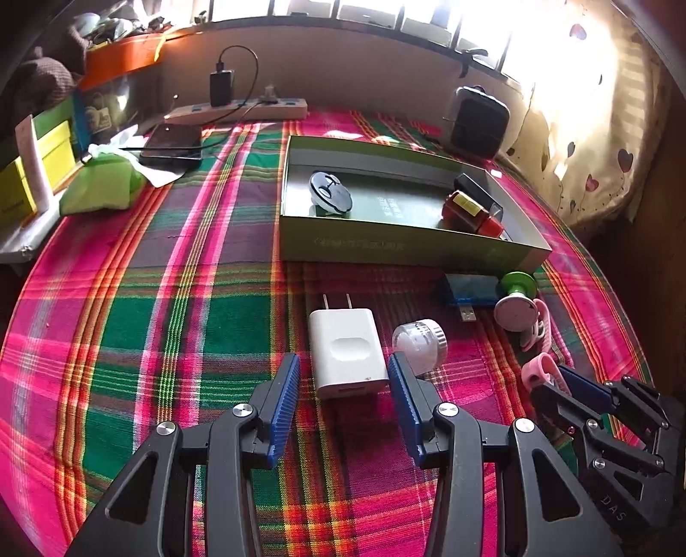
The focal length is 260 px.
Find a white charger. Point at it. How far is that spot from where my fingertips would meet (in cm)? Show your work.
Where the fingertips would meet: at (341, 359), depth ≈ 13.1 cm
White charger: at (344, 351), depth ≈ 11.6 cm
Ahead = object depth - fingertip depth = 11.6 - 13.1 = -1.5 cm
Right of the fingertips ≈ 0.1 cm
Down from the fingertips ≈ -0.8 cm
Total distance = √(ahead² + right² + down²) = √((-1.5)² + 0.1² + (-0.8)²) = 1.7 cm
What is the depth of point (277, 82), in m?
0.427
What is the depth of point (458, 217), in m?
0.215
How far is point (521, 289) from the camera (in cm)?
15.9
